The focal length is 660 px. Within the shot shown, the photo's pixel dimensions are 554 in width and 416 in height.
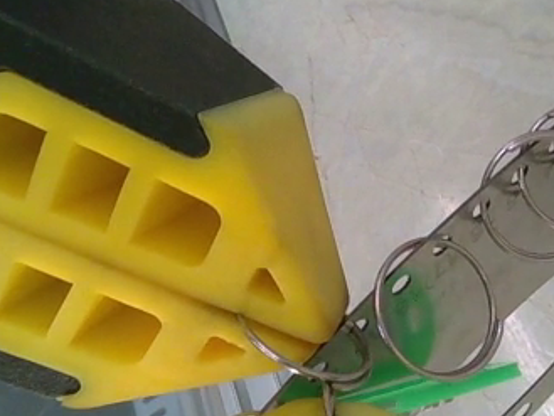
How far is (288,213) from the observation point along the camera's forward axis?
0.09m

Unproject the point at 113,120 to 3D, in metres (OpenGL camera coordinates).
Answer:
(-0.020, 0.011, -0.081)

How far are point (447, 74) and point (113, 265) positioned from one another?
20.9 cm

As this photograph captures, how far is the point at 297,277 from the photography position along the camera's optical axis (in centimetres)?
9.2

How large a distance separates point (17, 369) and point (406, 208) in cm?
20.1

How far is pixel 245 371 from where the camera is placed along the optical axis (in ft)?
0.32

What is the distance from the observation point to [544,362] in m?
0.23

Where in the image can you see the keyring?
(492,309)

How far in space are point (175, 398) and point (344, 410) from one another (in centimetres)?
29.5

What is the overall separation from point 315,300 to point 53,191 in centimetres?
3.8

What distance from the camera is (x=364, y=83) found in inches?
11.72

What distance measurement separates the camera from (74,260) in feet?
0.29

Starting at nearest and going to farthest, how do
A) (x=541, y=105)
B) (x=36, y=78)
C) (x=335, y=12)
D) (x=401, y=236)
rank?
(x=36, y=78) < (x=541, y=105) < (x=401, y=236) < (x=335, y=12)

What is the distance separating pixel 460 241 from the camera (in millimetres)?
105

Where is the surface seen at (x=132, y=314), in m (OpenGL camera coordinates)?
(-0.021, -0.016, -0.101)

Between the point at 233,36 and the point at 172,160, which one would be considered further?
the point at 233,36

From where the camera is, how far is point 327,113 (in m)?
0.31

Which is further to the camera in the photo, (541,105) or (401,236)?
(401,236)
